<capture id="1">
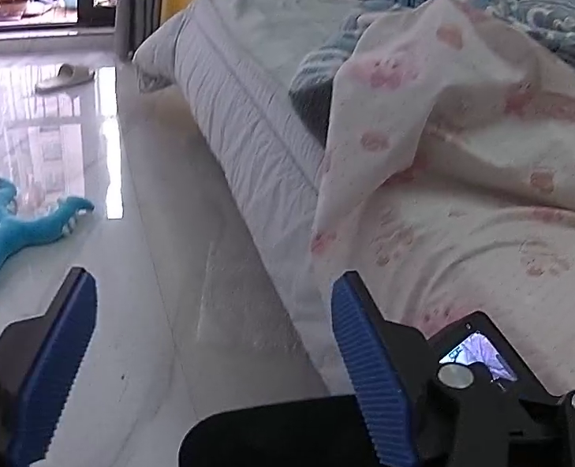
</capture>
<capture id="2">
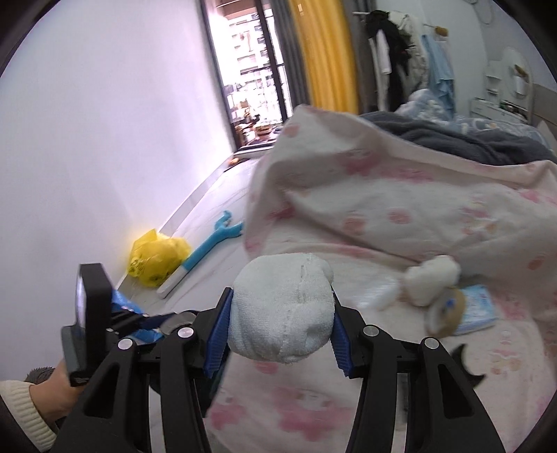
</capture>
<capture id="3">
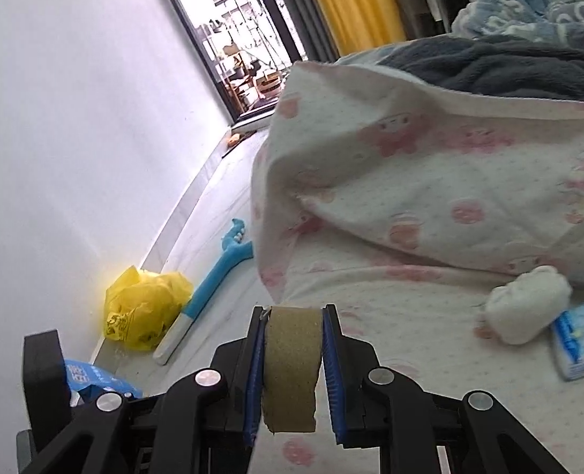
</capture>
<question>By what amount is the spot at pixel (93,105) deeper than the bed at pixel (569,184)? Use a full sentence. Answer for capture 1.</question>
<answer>The spot at pixel (93,105) is more remote from the camera than the bed at pixel (569,184) by 101 cm.</answer>
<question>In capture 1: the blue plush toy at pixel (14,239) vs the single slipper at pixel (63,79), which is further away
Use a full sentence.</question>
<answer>Of the two, the blue plush toy at pixel (14,239) and the single slipper at pixel (63,79), the farther is the single slipper.</answer>
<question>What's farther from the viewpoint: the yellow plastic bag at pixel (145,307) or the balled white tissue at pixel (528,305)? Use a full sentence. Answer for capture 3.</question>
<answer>Between the yellow plastic bag at pixel (145,307) and the balled white tissue at pixel (528,305), the one lying at greater depth is the yellow plastic bag.</answer>
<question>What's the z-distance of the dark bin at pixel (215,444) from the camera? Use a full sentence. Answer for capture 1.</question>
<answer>The range from the camera to the dark bin at pixel (215,444) is 44 cm.</answer>
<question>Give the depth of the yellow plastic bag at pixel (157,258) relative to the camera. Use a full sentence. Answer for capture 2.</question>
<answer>From the lens, the yellow plastic bag at pixel (157,258) is about 88 cm away.</answer>
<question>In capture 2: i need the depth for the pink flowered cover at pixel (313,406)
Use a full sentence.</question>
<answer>The pink flowered cover at pixel (313,406) lies at roughly 14 cm from the camera.</answer>
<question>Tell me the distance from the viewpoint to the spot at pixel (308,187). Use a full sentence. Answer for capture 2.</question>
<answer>From where the picture was taken, the spot at pixel (308,187) is about 33 cm away.</answer>
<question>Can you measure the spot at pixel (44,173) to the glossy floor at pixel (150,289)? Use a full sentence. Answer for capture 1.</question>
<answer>The distance of the spot at pixel (44,173) from the glossy floor at pixel (150,289) is about 50 cm.</answer>
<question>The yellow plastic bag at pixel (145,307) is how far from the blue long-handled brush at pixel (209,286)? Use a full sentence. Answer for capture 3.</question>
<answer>From the blue long-handled brush at pixel (209,286) to the yellow plastic bag at pixel (145,307) it is 23 cm.</answer>
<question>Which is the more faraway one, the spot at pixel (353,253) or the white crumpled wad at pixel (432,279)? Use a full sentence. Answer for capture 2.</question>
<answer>Between the spot at pixel (353,253) and the white crumpled wad at pixel (432,279), the greater distance from the camera belongs to the spot at pixel (353,253).</answer>
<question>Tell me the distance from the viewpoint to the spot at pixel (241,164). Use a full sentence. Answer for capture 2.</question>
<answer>From the look of it, the spot at pixel (241,164) is 209 cm from the camera.</answer>
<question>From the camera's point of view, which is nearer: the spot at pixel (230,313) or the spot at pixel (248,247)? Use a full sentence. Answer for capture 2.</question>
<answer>Between the spot at pixel (230,313) and the spot at pixel (248,247), the one closer to the camera is the spot at pixel (230,313).</answer>
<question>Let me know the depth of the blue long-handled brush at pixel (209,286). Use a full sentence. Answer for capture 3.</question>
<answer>The distance from the camera to the blue long-handled brush at pixel (209,286) comes out to 109 cm.</answer>
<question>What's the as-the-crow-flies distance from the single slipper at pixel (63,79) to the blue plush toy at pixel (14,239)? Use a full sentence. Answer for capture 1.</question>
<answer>The 3D distance between the single slipper at pixel (63,79) and the blue plush toy at pixel (14,239) comes to 93 cm.</answer>
